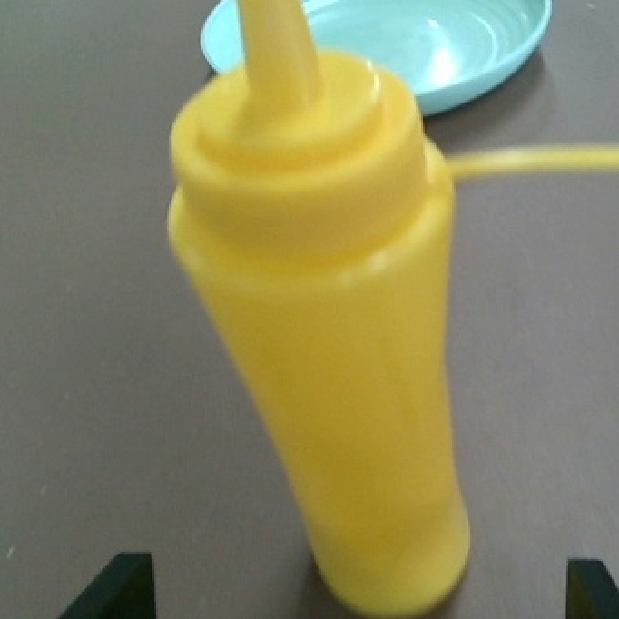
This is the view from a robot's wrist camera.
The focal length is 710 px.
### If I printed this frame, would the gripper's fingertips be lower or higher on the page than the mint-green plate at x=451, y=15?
lower

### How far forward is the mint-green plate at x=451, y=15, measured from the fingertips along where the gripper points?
29.3 centimetres

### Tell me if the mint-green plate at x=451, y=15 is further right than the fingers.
yes

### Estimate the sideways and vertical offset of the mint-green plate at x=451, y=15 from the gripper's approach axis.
right: 3.7 centimetres, then up: 21.3 centimetres

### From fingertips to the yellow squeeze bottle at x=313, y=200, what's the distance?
10.4 centimetres

